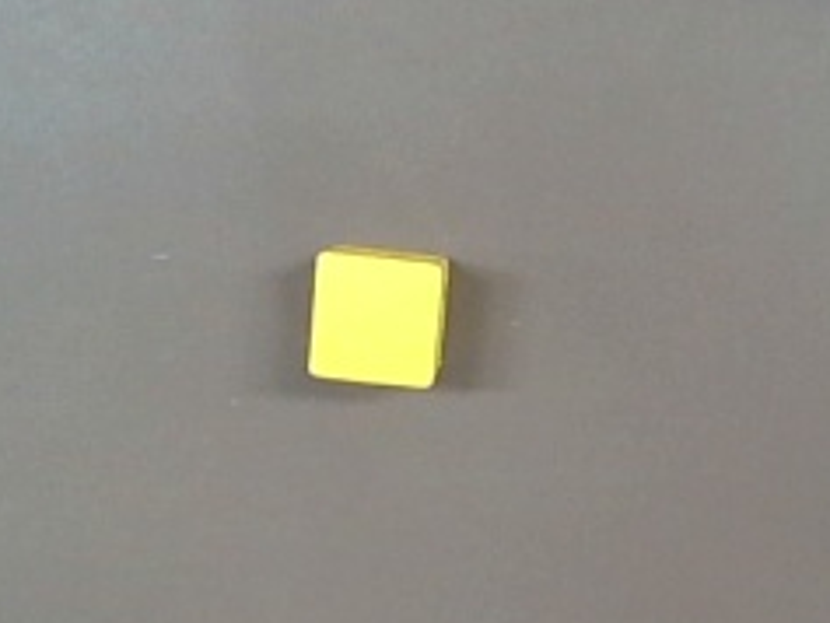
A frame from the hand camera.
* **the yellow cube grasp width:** 5.1 cm
